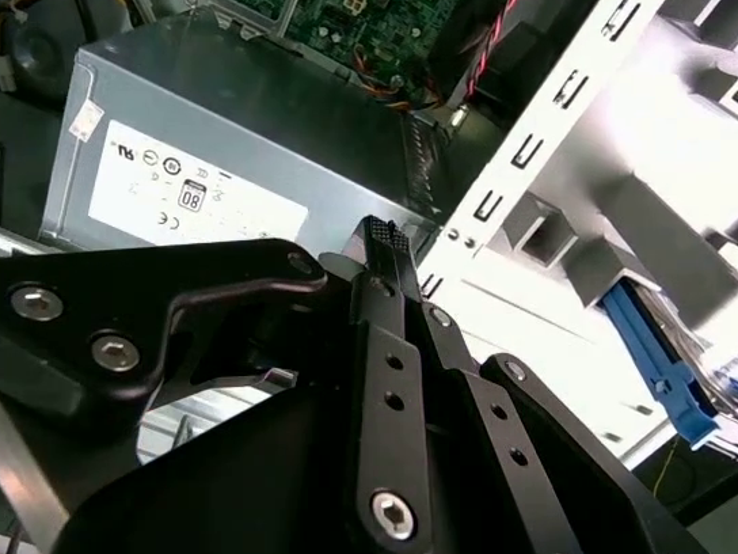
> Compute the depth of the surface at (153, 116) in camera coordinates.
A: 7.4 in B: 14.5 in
A
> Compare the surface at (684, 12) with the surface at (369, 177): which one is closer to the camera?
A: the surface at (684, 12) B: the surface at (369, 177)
B
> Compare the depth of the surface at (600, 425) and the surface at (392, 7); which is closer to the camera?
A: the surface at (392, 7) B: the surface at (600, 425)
A
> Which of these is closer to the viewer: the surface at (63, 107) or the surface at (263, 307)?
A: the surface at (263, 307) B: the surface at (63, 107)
A
